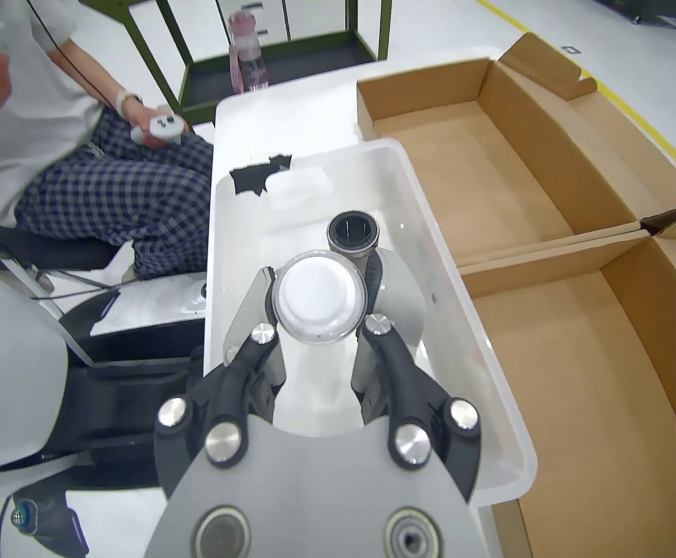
* **distance from the surface at <423, 488> to the surface at <121, 31>:** 4099 mm
* **the surface at <386, 276> to the surface at <95, 181> straight line:** 602 mm
* **measured depth of the surface at <386, 276>:** 106 mm
* **viewer distance to the surface at <191, 90>:** 890 mm
* **the surface at <95, 181> z-depth:** 458 mm
* **larger camera distance the surface at <121, 31> or the surface at <235, 268>:** the surface at <121, 31>
* **spatial distance the surface at <191, 90> to the surface at <235, 268>:** 988 mm
